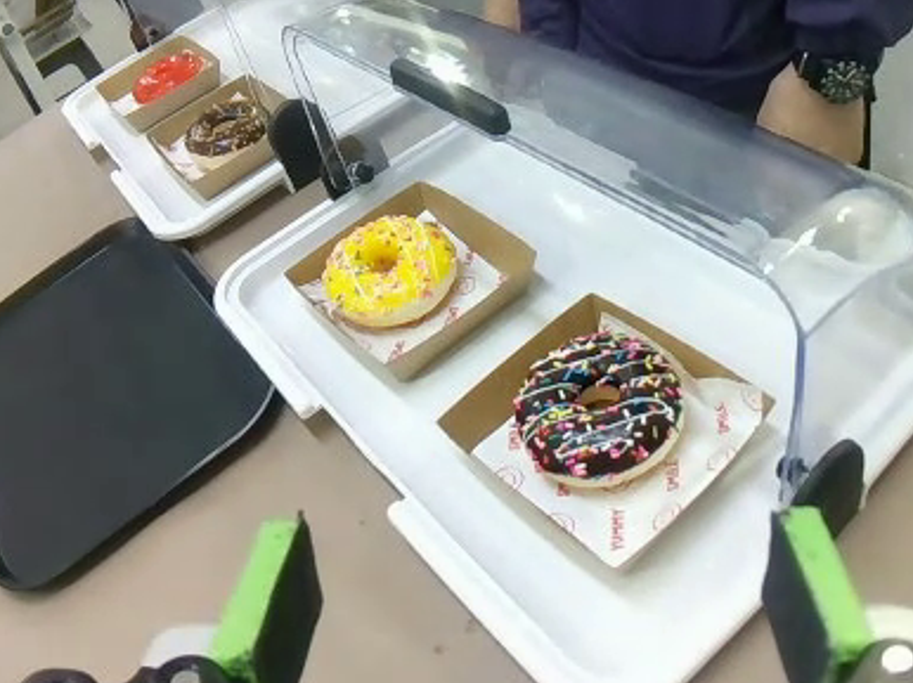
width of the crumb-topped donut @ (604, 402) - 9.0 centimetres.
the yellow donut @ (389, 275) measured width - 9.0 centimetres.
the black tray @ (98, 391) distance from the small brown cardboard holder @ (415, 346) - 27.5 centimetres.
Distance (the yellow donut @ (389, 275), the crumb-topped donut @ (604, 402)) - 18.1 centimetres.
